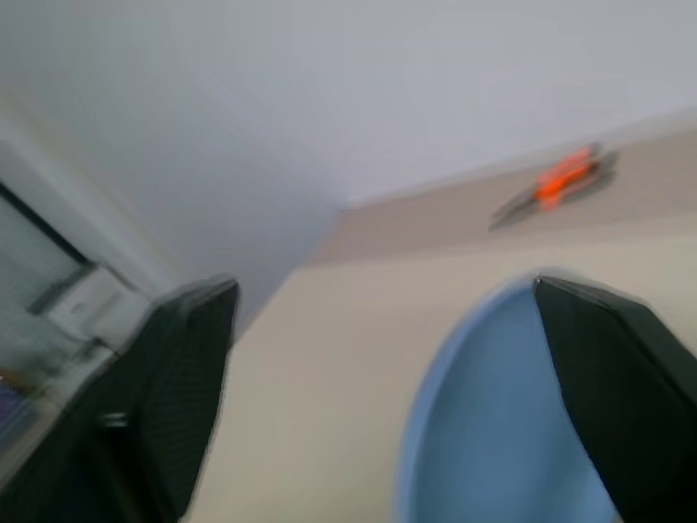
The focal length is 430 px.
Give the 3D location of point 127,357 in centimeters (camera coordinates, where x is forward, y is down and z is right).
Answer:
(6.2, 1.4, -3.1)

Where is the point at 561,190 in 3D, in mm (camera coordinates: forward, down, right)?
(541, -90, 276)

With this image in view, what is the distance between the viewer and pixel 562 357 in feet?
0.294

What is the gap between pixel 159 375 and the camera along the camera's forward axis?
0.060 metres

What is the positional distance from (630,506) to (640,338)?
2.8 centimetres

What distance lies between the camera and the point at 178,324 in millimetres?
68

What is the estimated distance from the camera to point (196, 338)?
0.073m

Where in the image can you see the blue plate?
(489, 436)

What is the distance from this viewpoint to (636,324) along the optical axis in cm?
6.9

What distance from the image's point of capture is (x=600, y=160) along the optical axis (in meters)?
0.528

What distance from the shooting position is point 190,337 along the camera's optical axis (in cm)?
7.0

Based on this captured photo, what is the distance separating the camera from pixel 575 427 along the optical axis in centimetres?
8.6
